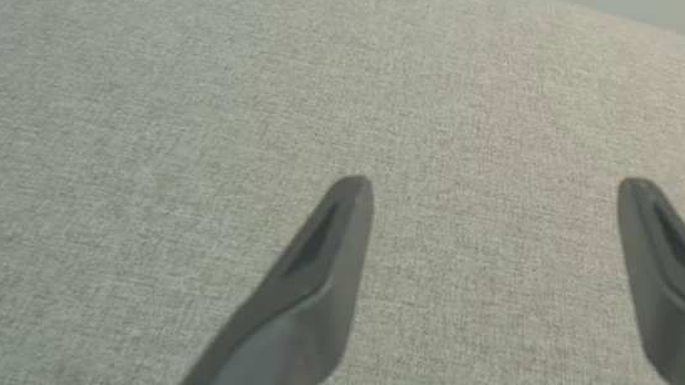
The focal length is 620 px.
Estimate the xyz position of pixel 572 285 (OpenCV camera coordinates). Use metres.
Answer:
(0.085, 0.035, 0.215)

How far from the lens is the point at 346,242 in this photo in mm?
93

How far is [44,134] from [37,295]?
71 mm

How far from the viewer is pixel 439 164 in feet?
0.831

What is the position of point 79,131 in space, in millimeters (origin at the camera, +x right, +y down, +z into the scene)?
(-95, -24, 250)

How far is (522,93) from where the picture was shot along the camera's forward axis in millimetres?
296

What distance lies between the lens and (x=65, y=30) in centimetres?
29.5

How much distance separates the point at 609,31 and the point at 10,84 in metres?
0.332

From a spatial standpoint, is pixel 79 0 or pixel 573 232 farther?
pixel 79 0

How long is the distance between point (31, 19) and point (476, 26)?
220 millimetres

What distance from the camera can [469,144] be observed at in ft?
0.863

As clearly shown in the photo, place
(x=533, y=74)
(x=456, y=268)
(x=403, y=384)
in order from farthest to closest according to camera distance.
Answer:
(x=533, y=74) → (x=456, y=268) → (x=403, y=384)

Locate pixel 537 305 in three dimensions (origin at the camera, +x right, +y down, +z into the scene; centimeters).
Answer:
(6.9, 4.0, 20.8)

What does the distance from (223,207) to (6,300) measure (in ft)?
0.222

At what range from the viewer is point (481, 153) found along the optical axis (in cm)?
26.0

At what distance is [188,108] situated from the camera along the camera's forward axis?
10.39 inches

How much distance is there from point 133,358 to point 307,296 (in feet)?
0.410

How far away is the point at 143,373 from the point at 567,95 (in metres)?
0.228

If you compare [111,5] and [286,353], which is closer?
[286,353]

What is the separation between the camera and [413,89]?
0.944 feet

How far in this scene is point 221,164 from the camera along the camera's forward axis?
0.797 feet

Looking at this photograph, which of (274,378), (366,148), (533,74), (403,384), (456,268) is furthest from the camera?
(533,74)

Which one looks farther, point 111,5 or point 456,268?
point 111,5
